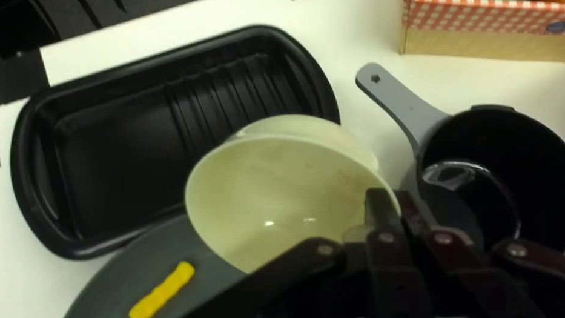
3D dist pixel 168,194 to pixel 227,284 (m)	0.089
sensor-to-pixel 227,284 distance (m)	0.335
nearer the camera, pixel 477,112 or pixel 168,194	pixel 477,112
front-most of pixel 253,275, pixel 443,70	pixel 253,275
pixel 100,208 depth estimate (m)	0.365
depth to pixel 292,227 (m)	0.196
